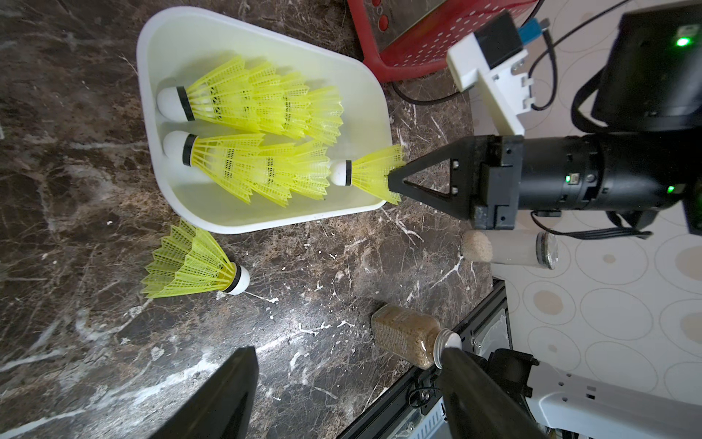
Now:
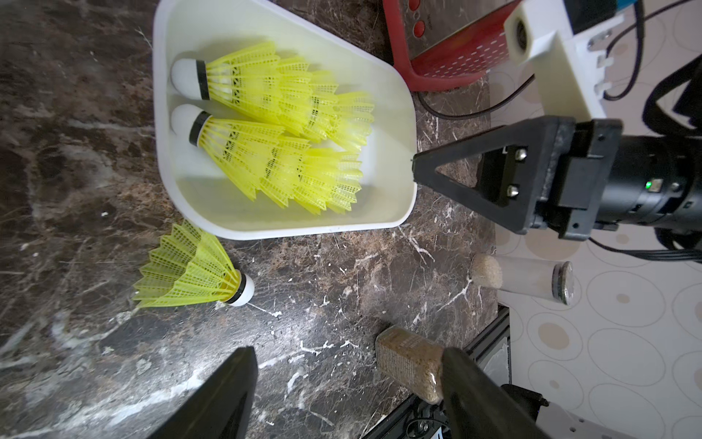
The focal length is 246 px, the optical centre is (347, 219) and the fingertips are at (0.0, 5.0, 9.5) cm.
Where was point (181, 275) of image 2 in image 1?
[181, 267]
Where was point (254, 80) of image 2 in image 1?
[230, 96]
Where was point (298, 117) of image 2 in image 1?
[275, 118]
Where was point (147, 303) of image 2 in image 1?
[154, 294]
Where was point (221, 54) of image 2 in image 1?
[198, 76]
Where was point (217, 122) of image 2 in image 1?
[204, 141]
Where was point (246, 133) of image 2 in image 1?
[231, 147]
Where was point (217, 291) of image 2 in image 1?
[215, 281]
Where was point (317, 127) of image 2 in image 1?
[294, 128]
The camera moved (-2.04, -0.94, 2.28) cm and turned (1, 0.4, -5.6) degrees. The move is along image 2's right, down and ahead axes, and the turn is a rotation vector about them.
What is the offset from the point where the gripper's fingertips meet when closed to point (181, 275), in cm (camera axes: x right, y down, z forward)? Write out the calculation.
Match in image 1: (181, 267)
Lens distortion: small
Corrected for the turn = (181, 267) rotated by (-1, -0.4, 5.6) degrees = (174, 255)
Shift in y = 255 - 275 = -20 px
Pixels from centre = 255 - 219 = 36 px
Depth = (focal length * move down - pixels from centre * move ahead) / shift = (246 * (-0.94) - 36 * 2.28) / (-20) = (-231.24 - 82.08) / (-20) = -313.32 / (-20) = 15.7 cm
Right of the camera ≈ -10.6 cm
Down from the camera ≈ 3.4 cm
From the fingertips = (right, down, depth) - fingertips = (-10.6, 3.4, 15.7) - (0.0, 5.0, 9.5) = (-10.6, -1.6, 6.2) cm
Would the fingertips close on that exact spot? no
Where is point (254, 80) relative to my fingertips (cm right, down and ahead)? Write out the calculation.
Match in image 1: (230, 96)
Lens distortion: small
Corrected for the turn = (230, 96) rotated by (-1, -0.4, 5.6) degrees = (241, 90)
Shift in x = 241 - 254 = -13 px
Pixels from centre = 241 - 347 = -106 px
Depth = (focal length * move right - pixels from centre * move ahead) / shift = (246 * (-2.04) - (-106) * 2.28) / (-13) = (-501.84 - (-241.68)) / (-13) = -260.16 / (-13) = 20.0 cm
Right of the camera ≈ -7.6 cm
Down from the camera ≈ -10.6 cm
From the fingertips = (right, down, depth) - fingertips = (-7.6, -10.6, 20.0) - (0.0, 5.0, 9.5) = (-7.6, -15.6, 10.5) cm
Would the fingertips close on that exact spot? no
